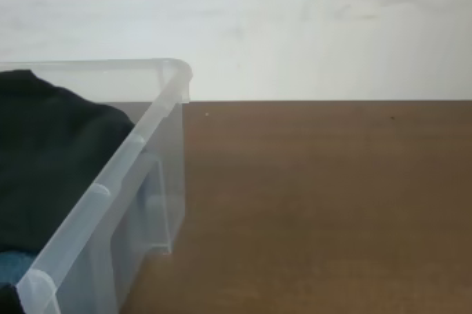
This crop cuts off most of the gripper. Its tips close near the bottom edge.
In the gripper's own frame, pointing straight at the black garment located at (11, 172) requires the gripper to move down.
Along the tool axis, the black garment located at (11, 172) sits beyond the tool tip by 14.4 centimetres.
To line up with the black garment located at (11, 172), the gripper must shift left.
